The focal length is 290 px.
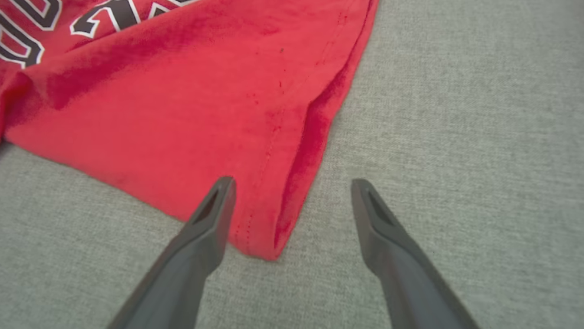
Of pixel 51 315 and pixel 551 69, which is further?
pixel 551 69

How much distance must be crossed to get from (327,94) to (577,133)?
4.48 inches

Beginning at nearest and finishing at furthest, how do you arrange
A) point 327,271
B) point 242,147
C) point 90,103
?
point 327,271
point 242,147
point 90,103

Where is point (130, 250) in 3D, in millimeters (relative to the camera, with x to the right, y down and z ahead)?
(-73, 39, 128)

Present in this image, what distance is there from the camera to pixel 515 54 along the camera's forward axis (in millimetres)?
160

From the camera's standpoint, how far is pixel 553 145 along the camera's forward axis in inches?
5.02

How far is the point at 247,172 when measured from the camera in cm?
13.1

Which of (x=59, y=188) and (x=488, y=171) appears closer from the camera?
(x=488, y=171)

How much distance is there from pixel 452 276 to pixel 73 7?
0.917ft

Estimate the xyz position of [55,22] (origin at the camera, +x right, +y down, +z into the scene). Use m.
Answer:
(-0.165, -0.099, 0.189)

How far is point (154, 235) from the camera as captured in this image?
129 mm

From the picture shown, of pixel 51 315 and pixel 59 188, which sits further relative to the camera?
pixel 59 188

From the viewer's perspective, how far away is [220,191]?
0.096 meters

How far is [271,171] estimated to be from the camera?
12.6cm

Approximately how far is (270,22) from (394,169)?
13.3cm

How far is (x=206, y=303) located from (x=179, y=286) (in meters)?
0.056

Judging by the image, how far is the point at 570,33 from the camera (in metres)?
0.167

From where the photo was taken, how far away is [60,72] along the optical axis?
170 mm

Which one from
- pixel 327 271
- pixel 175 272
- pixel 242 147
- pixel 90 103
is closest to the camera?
pixel 175 272

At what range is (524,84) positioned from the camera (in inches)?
5.81

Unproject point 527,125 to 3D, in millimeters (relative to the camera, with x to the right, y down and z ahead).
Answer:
(108, -18, 134)

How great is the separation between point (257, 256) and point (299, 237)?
19 mm

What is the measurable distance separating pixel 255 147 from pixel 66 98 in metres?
0.139
